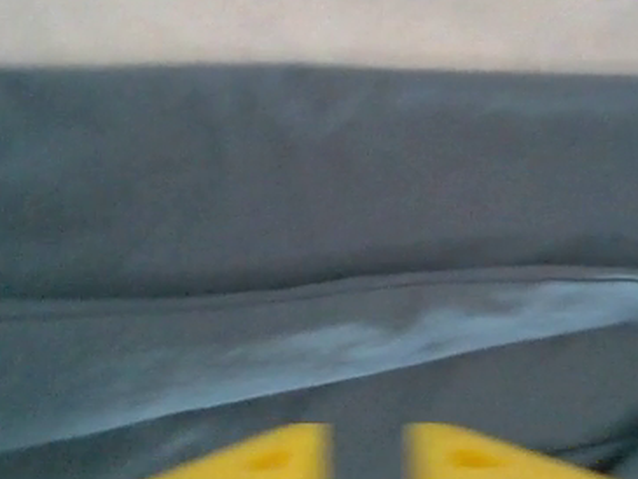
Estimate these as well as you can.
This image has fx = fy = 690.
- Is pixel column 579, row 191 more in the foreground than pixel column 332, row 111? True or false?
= false
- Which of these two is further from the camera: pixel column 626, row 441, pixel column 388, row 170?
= pixel column 626, row 441
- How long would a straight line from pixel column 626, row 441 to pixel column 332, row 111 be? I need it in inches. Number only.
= 6.5
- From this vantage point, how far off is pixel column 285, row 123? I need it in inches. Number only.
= 7.6
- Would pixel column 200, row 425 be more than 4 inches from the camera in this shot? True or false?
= true
